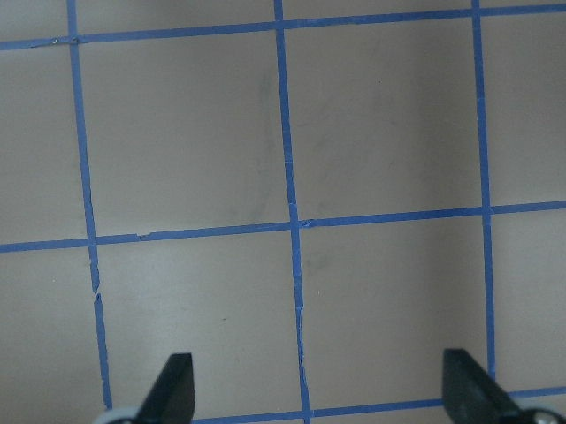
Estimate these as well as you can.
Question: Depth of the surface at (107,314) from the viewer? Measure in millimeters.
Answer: approximately 497 millimeters

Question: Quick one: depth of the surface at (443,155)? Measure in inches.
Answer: approximately 19.6 inches

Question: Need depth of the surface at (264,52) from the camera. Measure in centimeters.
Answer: approximately 48.6 centimeters

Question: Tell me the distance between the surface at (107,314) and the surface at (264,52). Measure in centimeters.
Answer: approximately 36.8 centimeters

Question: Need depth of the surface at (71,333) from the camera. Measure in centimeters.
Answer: approximately 49.7 centimeters

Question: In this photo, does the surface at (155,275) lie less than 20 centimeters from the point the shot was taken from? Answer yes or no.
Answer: no

